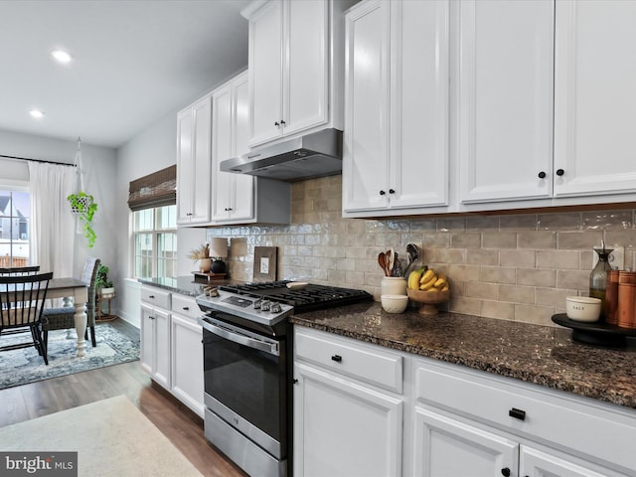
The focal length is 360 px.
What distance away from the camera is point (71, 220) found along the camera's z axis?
5547 millimetres

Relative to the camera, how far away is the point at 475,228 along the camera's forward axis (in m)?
1.72

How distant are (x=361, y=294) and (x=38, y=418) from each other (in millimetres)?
2499

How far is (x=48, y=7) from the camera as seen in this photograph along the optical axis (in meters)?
2.41

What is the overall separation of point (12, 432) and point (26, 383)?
3.28 ft

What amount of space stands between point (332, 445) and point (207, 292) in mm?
1179

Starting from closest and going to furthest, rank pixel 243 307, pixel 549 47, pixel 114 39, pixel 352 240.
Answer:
pixel 549 47, pixel 243 307, pixel 352 240, pixel 114 39

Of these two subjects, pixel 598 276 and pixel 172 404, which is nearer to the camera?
pixel 598 276

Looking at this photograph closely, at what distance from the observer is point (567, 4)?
1190mm

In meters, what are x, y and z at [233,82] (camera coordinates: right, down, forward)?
(-0.63, -1.16, 2.69)

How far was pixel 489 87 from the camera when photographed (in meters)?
1.37

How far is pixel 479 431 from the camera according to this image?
1.10 m

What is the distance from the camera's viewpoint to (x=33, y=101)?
158 inches

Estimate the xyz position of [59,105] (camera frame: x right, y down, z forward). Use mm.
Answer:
(-2965, -1519, 4145)

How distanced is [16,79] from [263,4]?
2.85 meters

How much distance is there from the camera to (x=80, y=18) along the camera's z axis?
252 centimetres

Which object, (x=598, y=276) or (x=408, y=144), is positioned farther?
(x=408, y=144)

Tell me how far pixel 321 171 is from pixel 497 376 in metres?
1.62

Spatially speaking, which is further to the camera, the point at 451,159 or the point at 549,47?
the point at 451,159

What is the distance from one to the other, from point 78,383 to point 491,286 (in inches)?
138

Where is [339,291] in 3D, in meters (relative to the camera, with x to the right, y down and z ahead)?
(0.13, 0.32, 2.16)

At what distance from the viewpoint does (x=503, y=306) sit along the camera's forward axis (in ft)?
5.35

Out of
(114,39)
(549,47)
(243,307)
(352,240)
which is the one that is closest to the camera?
(549,47)
